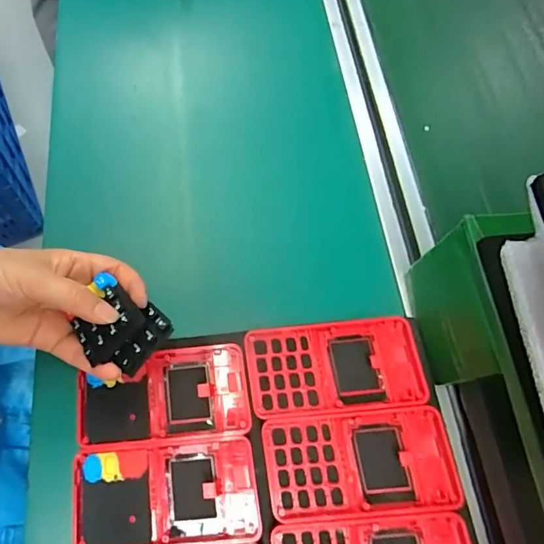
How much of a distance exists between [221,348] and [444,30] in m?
0.652

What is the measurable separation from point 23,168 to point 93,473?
1.049m

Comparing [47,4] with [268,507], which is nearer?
[268,507]

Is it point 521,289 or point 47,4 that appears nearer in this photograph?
point 521,289

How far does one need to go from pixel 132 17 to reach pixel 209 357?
17.40 inches

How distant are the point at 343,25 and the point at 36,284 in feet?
1.408

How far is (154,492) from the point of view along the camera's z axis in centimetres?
31.7

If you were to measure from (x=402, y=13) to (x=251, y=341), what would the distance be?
2.078ft

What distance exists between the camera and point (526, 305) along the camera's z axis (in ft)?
0.881

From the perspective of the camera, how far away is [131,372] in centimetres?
30.1

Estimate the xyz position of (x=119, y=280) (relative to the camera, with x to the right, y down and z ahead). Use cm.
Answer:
(-11.1, 0.6, 31.7)

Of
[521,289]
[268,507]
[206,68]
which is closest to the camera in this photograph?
[521,289]

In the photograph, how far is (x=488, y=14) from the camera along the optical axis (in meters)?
0.710

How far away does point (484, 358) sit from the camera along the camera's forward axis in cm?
31.5

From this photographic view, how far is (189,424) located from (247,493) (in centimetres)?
5.8

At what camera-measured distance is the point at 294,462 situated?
34.1cm

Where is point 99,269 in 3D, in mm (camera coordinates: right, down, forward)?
(-127, -2, 318)

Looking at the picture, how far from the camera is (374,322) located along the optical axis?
0.374 m

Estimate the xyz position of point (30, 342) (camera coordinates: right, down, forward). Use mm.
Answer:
(-171, 50, 303)

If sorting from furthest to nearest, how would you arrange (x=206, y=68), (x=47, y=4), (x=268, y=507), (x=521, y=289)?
(x=47, y=4) > (x=206, y=68) > (x=268, y=507) > (x=521, y=289)

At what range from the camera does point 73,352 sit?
0.308 meters

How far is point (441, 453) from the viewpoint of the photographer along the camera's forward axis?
0.358 metres
